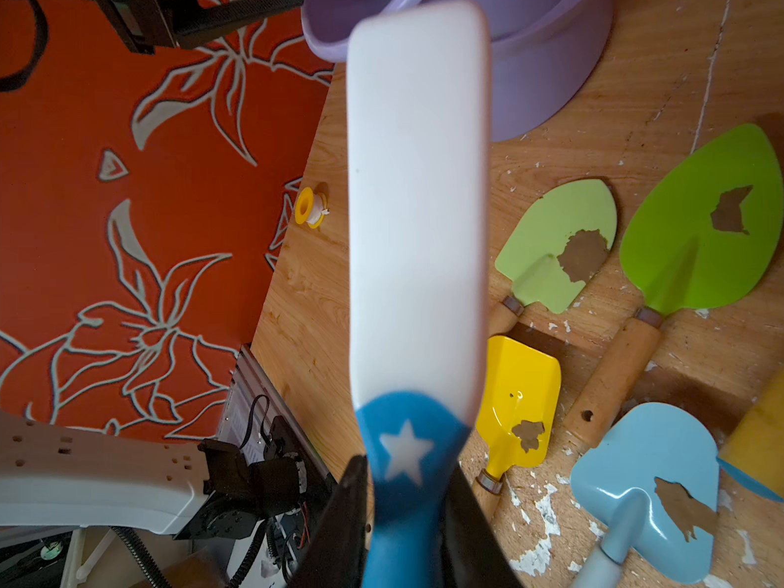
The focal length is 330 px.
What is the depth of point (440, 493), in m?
0.069
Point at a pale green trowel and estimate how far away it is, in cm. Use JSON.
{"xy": [554, 252], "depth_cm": 27.1}
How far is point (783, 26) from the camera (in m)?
0.201
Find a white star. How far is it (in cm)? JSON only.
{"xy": [405, 448], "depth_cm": 7.0}
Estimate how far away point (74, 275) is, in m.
0.491
